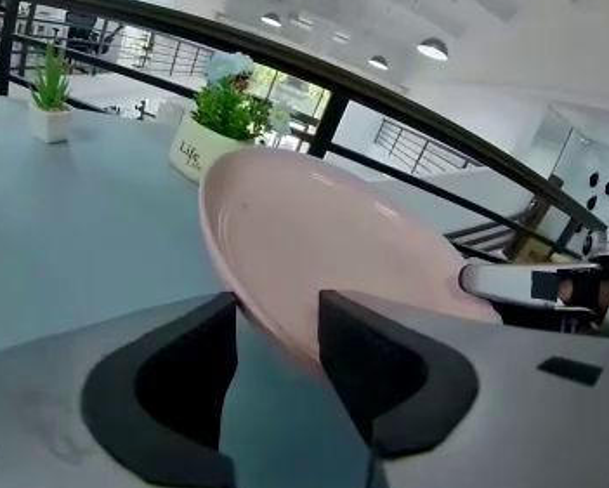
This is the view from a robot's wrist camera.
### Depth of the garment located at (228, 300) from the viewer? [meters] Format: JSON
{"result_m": null}

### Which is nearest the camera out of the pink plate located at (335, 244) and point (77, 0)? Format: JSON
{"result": "pink plate located at (335, 244)"}

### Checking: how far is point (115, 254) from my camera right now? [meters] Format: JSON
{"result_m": 0.192}

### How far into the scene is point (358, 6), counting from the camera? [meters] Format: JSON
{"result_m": 4.020}

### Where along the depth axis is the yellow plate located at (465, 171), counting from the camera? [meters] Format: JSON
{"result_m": null}

